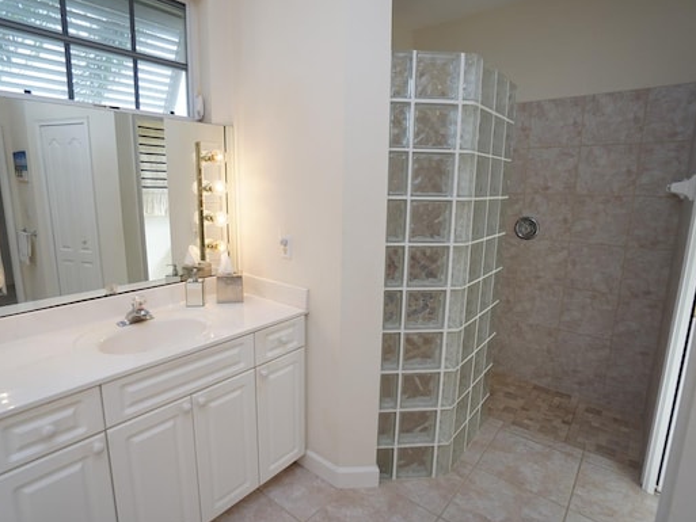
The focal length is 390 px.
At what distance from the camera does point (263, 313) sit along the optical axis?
1.77m

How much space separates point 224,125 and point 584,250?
2350mm

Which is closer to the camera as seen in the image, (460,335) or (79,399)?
(79,399)

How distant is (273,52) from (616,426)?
286 centimetres

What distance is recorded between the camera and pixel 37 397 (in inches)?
40.4

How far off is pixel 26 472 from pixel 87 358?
13.8 inches

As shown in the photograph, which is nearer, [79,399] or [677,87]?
[79,399]

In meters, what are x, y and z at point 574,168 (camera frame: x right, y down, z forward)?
(1.45, -0.59, 2.57)

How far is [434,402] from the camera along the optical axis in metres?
1.92

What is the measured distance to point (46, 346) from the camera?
1.36 metres

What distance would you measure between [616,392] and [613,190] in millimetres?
1295

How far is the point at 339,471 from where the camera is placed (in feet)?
6.11

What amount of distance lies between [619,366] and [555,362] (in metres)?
0.36

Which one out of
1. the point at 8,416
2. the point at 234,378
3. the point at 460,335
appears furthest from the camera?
the point at 460,335

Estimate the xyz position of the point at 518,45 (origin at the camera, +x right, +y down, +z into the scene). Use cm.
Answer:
(113, -143, 264)

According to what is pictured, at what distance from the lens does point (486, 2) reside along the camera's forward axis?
259cm

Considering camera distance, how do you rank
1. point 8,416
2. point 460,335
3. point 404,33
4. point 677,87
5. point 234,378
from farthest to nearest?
point 404,33
point 677,87
point 460,335
point 234,378
point 8,416

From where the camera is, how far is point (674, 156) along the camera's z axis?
2.27 metres

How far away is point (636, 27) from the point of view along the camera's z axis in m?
2.27

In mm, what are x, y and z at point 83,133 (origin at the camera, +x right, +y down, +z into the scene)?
(-1105, -531, 1572)

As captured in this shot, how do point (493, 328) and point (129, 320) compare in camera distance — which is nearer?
point (129, 320)

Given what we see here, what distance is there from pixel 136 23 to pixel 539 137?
2449mm

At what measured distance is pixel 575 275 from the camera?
265 centimetres
